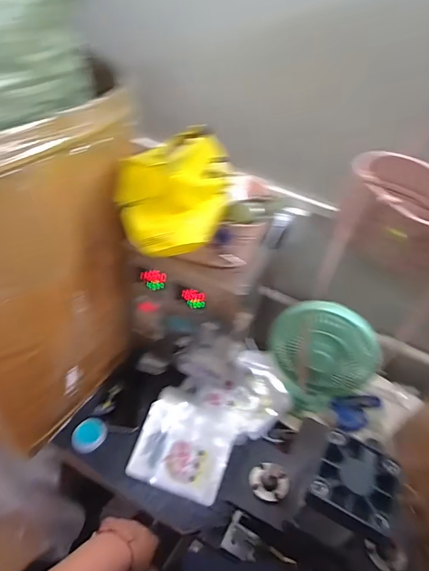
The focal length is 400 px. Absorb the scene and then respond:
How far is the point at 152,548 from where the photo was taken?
57.3 cm

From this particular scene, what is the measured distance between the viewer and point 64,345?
0.744 m

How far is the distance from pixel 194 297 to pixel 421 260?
0.433 metres

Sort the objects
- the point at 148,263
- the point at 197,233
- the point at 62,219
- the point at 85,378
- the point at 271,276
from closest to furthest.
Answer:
the point at 197,233 → the point at 62,219 → the point at 148,263 → the point at 85,378 → the point at 271,276

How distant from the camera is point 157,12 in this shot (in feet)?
6.192

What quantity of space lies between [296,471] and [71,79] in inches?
27.60

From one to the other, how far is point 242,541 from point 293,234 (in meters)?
0.695

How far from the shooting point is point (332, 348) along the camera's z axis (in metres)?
0.791

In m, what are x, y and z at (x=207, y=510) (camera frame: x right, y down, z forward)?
(-0.013, 0.438, 0.787)

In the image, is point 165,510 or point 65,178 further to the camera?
point 165,510

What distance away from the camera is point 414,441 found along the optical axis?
0.733 meters

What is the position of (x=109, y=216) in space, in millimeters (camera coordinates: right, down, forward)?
(-186, -123, 719)

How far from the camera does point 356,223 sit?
2.395 ft

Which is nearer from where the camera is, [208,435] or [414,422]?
[414,422]

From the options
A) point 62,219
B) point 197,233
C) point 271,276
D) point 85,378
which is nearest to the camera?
point 197,233

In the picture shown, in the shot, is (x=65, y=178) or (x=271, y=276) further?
(x=271, y=276)

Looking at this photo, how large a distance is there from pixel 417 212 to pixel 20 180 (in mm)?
662

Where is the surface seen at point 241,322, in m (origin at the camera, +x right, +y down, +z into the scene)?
(0.073, 0.102, 1.112)

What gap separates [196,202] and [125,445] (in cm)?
56.0

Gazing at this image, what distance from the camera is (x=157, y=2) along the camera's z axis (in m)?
1.844

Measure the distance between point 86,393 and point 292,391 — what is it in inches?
18.67

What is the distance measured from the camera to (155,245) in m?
0.594

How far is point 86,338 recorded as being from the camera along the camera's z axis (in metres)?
0.792
